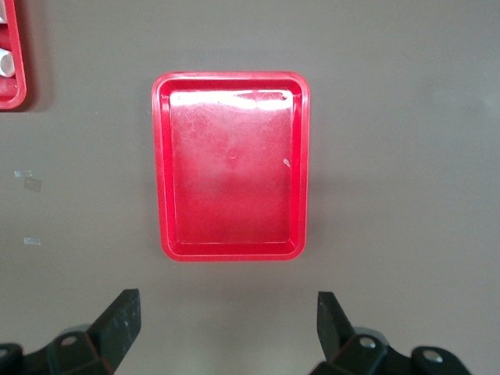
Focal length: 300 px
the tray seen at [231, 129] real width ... 0.263 m
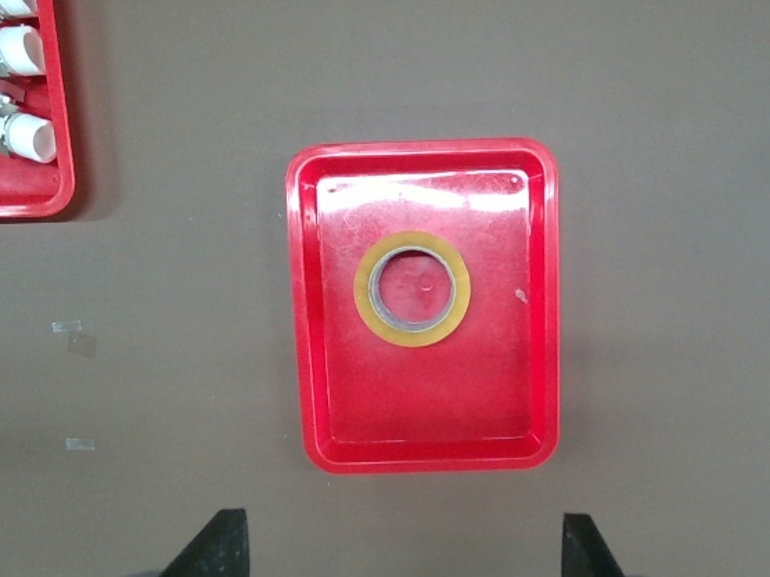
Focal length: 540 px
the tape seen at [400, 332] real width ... 0.112 m
